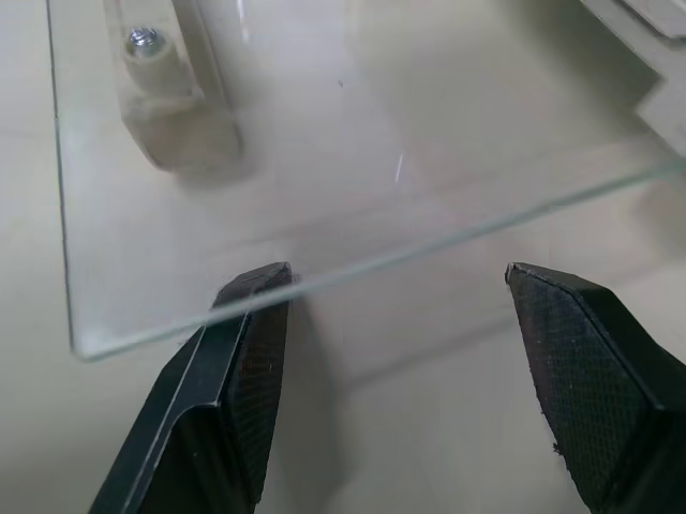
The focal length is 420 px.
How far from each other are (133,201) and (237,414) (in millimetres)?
73

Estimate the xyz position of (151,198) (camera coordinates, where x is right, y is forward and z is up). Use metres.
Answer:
(-0.049, 0.112, 0.015)

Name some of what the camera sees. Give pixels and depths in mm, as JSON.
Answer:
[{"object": "door", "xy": [322, 139], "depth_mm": 127}]

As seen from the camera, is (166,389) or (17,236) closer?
(166,389)

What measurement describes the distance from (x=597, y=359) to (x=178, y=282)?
8.8 cm

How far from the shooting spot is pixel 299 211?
0.114 m

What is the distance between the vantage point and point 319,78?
0.139 metres

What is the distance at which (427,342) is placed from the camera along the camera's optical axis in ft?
0.330

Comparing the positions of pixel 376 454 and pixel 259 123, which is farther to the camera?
pixel 259 123

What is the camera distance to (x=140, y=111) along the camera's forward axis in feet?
0.313

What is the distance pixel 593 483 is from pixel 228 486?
58mm

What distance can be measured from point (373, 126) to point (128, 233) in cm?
7.7

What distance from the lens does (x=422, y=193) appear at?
11.8 centimetres

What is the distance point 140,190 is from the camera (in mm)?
113

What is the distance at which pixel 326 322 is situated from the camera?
0.102 m

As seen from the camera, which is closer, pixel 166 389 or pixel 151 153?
pixel 166 389

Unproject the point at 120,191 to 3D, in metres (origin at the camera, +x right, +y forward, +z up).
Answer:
(-0.058, 0.112, 0.017)

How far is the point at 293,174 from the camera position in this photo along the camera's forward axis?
120 mm
